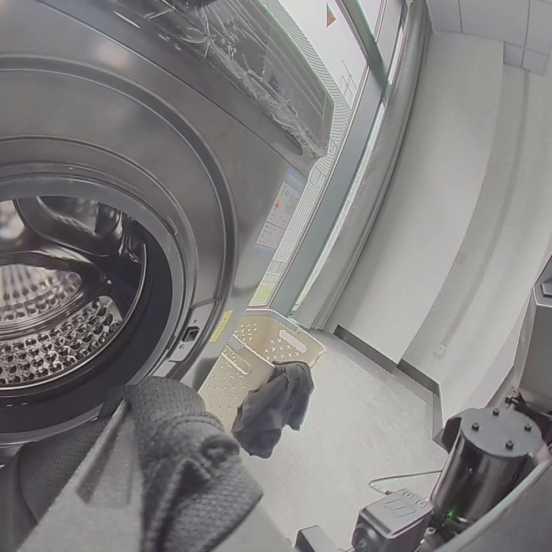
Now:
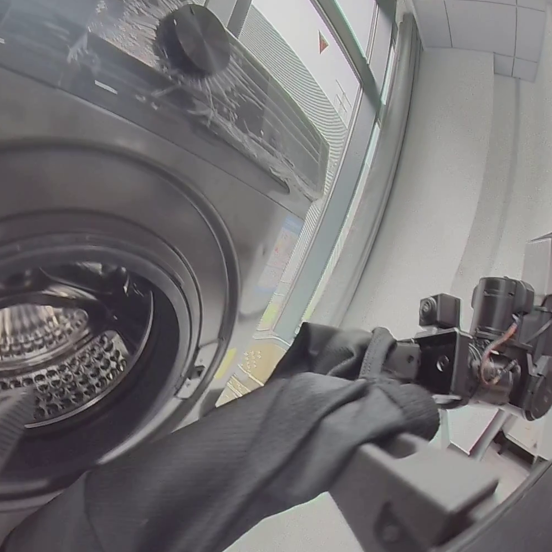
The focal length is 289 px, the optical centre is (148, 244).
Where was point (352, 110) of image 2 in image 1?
[357, 90]
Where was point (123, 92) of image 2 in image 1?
[113, 12]
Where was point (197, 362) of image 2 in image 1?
[191, 323]
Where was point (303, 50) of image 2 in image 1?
[309, 24]
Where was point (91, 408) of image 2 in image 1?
[80, 370]
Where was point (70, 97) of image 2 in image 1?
[56, 13]
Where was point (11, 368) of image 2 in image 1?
[2, 332]
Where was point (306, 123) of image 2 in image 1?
[310, 74]
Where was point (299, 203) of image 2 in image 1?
[301, 157]
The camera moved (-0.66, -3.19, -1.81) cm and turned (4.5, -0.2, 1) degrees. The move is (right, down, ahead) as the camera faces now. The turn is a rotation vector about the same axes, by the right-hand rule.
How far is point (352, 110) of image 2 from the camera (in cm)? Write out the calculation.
In image 1: (357, 90)
Lens distortion: too large to triangulate
Estimated depth ≈ 164.9 cm
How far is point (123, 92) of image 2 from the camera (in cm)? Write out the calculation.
In image 1: (113, 12)
Lens distortion: too large to triangulate
Estimated depth ≈ 18.3 cm
